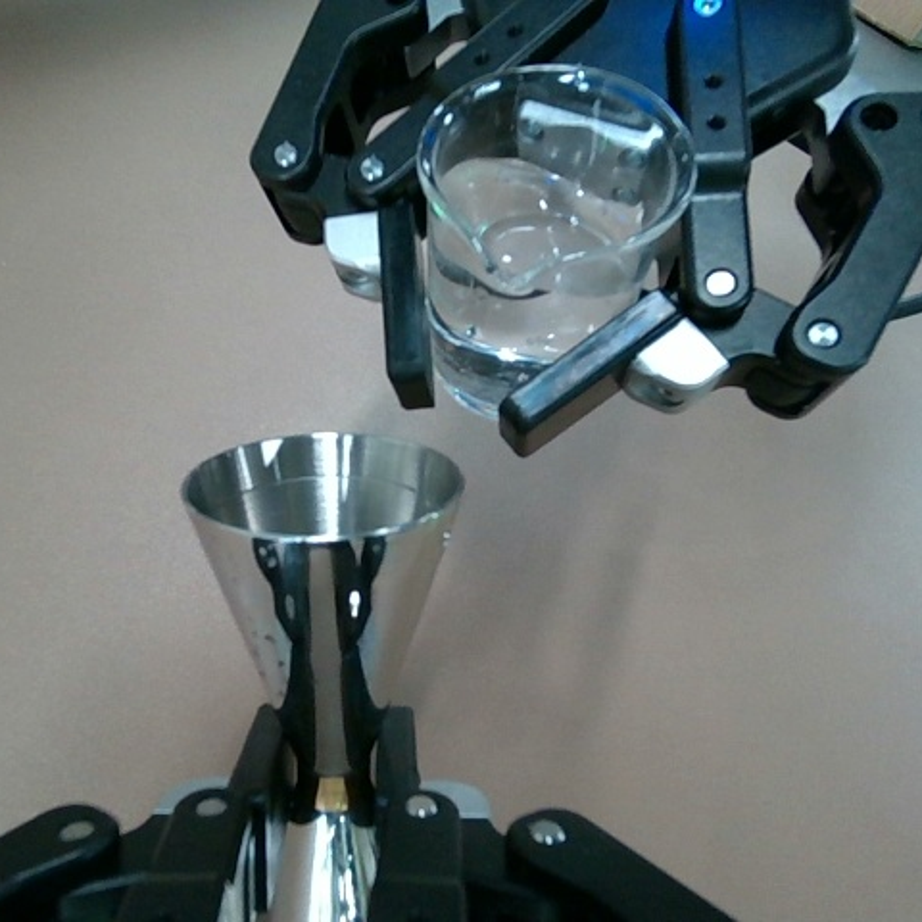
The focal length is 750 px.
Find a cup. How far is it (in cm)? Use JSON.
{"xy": [556, 171], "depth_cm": 15.9}
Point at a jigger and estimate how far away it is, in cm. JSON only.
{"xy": [317, 606], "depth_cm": 11.2}
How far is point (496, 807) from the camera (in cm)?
24.8
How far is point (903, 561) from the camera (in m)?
0.429
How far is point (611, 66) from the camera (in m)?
0.166
